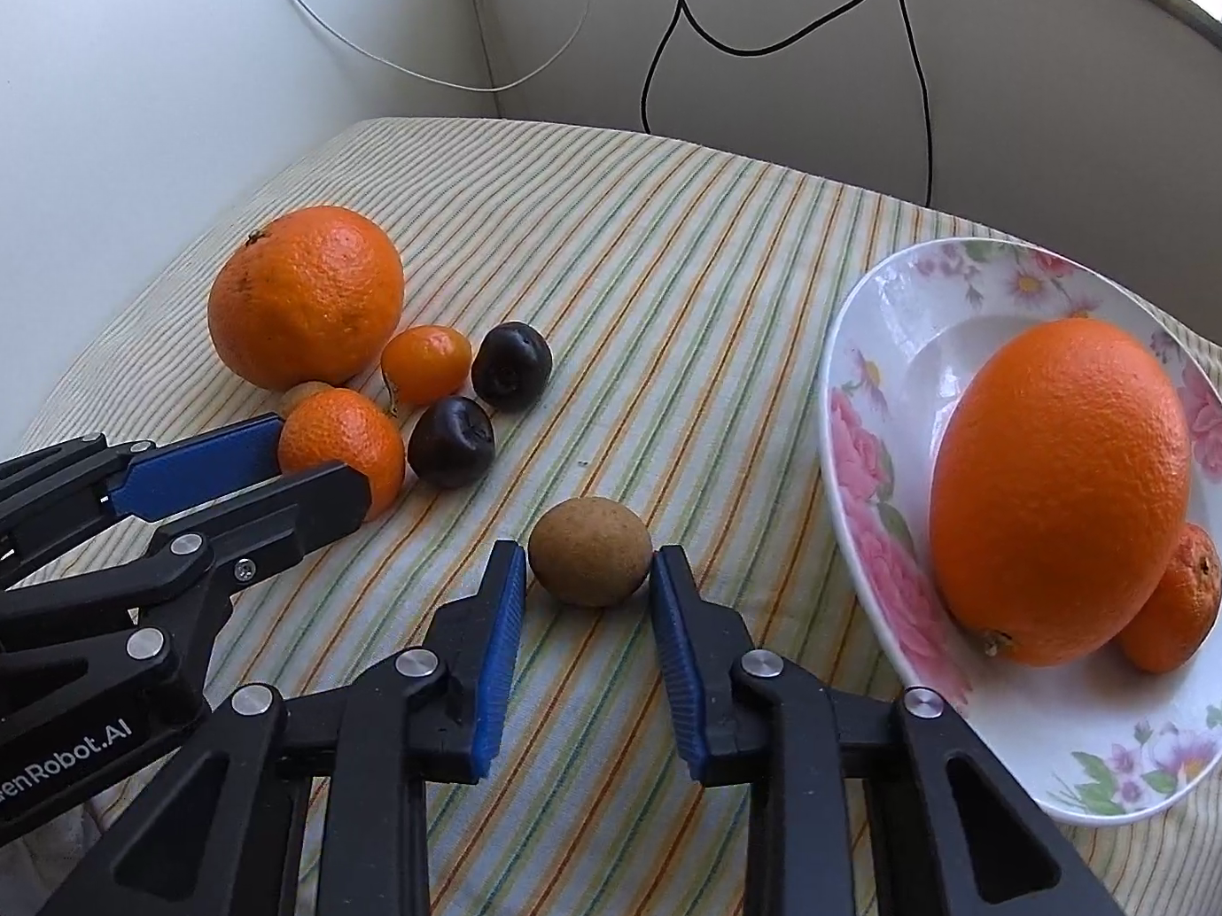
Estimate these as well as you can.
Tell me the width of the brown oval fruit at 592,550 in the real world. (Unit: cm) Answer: 2.7 cm
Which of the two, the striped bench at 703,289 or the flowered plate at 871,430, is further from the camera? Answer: the striped bench
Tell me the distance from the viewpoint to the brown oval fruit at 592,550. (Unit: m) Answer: 0.112 m
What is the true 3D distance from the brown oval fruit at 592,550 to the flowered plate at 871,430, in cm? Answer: 7.0 cm
